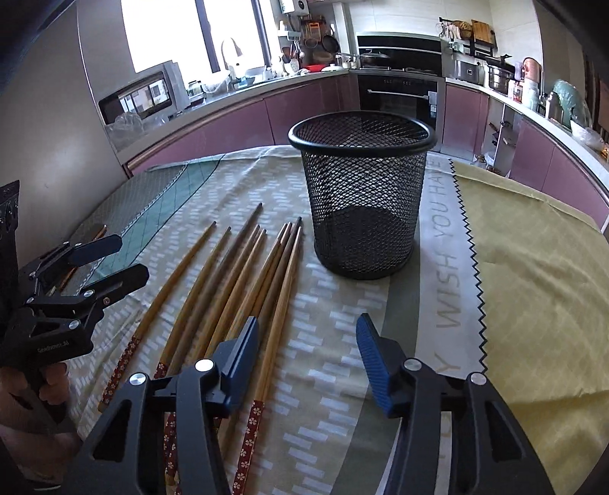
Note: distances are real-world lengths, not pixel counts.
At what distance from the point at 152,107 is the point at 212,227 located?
792 millimetres

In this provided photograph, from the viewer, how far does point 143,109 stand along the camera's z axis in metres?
0.552

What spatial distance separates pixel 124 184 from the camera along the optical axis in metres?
0.390

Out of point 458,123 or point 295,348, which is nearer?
point 295,348

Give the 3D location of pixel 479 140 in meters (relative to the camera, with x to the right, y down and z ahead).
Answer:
(1.554, -1.107, 1.450)

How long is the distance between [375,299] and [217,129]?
880mm

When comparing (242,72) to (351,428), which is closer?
(351,428)

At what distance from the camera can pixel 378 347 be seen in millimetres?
86

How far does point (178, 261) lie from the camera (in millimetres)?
208

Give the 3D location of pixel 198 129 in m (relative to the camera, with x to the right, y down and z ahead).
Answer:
(-0.377, -0.471, 0.660)

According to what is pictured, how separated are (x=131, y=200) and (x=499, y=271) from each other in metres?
0.553

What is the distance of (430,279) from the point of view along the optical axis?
153 millimetres

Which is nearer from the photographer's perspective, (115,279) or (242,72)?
(115,279)

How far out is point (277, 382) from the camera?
0.407 feet

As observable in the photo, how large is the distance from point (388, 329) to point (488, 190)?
0.729 ft

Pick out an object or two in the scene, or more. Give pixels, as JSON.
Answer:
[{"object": "mesh cup", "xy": [361, 198]}]

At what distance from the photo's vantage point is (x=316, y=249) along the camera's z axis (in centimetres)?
18.5

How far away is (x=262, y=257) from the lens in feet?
0.635
